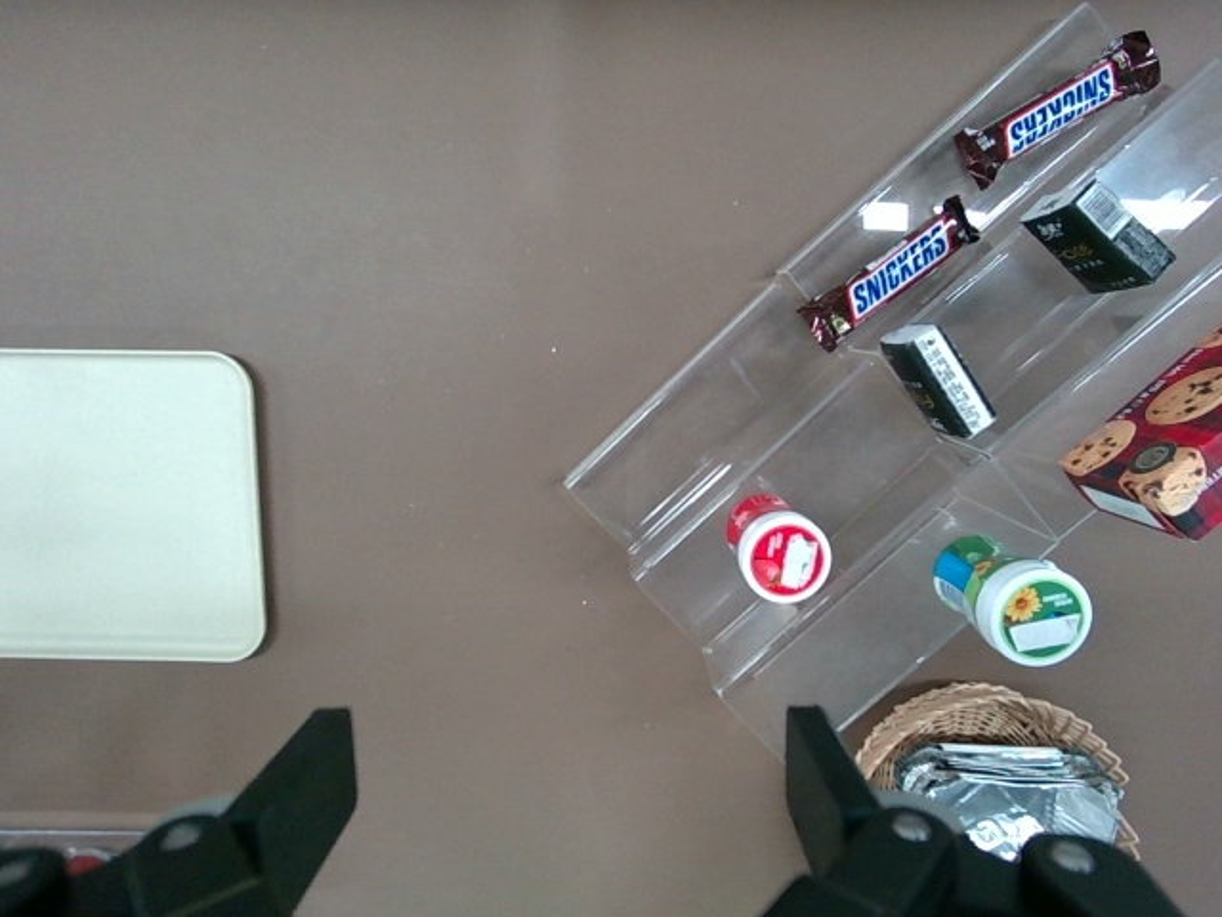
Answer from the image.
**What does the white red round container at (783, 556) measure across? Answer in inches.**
1.9

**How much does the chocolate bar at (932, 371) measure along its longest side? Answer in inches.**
3.0

